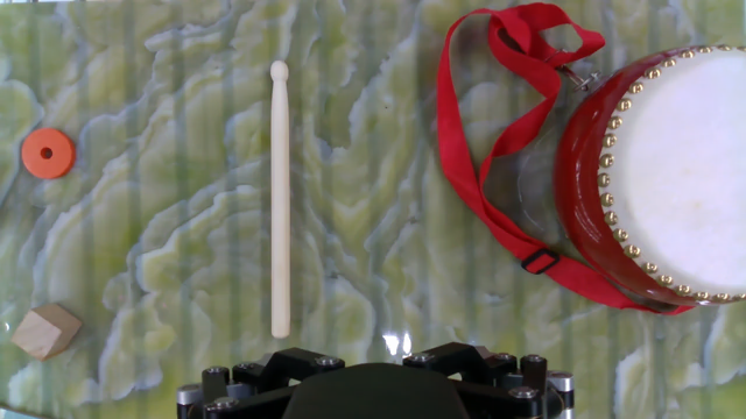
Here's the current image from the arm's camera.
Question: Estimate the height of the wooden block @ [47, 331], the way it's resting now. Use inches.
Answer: 1.3

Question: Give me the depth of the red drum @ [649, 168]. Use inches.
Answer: 13.2

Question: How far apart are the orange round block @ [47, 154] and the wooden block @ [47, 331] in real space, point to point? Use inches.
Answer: 5.7

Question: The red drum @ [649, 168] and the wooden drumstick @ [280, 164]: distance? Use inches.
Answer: 10.7

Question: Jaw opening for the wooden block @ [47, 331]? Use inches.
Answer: 1.5

